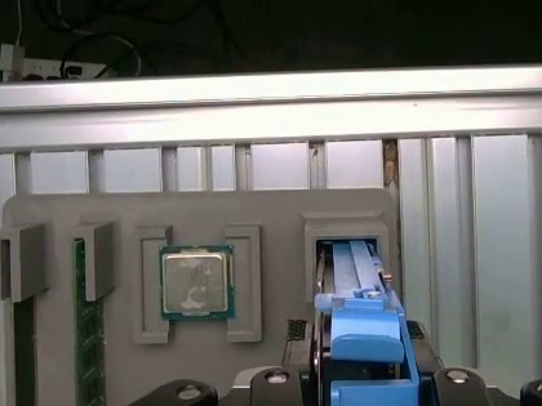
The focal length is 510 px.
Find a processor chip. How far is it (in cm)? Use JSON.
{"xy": [195, 281], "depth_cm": 25.4}
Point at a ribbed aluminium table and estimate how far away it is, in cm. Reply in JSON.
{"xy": [538, 215], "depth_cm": 27.9}
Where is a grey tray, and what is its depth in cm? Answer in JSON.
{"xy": [61, 215], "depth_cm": 26.4}
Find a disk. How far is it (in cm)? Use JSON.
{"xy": [351, 267], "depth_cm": 19.2}
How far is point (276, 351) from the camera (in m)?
0.27
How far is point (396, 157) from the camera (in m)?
0.28
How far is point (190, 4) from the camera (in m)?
1.10
